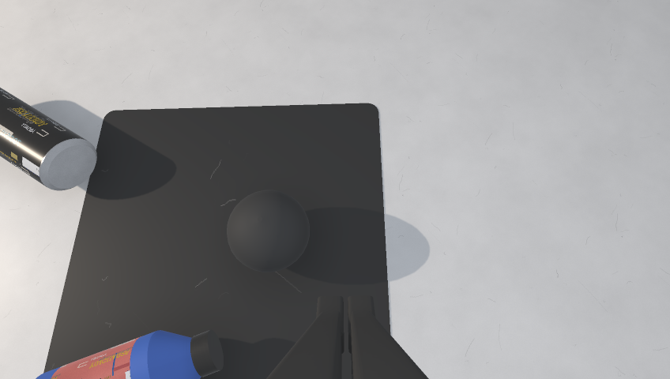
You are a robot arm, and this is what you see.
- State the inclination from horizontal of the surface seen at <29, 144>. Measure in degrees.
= 7
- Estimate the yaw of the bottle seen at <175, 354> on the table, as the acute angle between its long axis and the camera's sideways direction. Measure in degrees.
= 20
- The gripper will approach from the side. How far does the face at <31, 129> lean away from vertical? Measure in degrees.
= 72
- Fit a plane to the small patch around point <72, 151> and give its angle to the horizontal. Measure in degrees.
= 90
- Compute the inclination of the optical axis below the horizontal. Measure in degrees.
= 69
